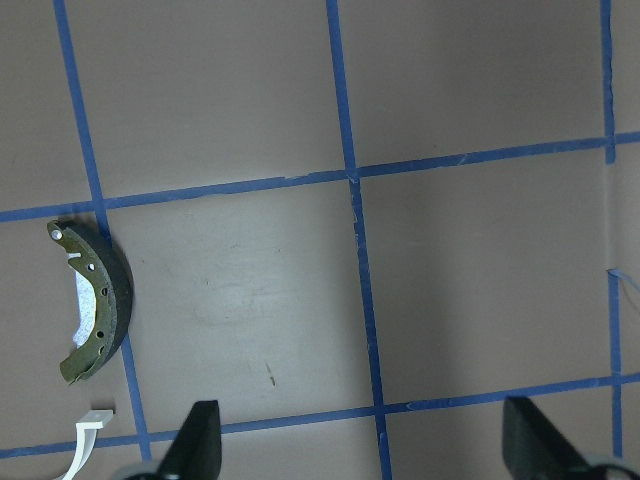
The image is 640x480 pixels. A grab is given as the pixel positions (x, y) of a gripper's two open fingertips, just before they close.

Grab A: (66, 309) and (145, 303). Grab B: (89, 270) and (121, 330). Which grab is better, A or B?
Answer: A

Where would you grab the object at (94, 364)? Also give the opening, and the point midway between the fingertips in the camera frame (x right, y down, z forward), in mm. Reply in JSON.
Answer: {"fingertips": [[71, 300], [139, 300]], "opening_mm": 66, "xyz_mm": [-207, 56, 443]}

